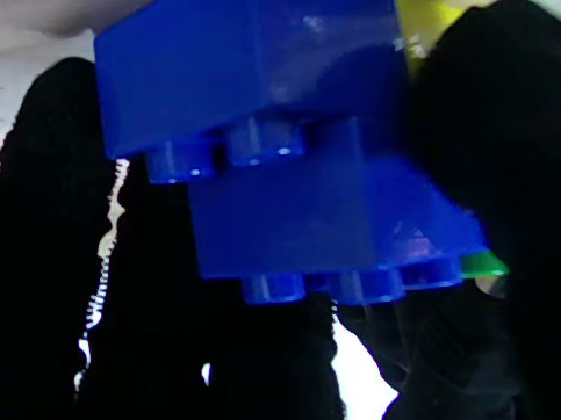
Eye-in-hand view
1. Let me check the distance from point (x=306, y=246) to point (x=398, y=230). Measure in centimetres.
It's about 1.1 cm.
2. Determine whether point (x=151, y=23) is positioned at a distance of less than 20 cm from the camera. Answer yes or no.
yes
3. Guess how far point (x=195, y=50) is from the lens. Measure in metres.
Roughly 0.075 m from the viewpoint.
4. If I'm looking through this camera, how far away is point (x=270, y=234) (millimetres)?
85 mm.
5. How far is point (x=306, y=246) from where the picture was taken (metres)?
Its depth is about 0.082 m.
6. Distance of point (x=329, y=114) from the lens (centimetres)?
Depth: 7.6 cm.
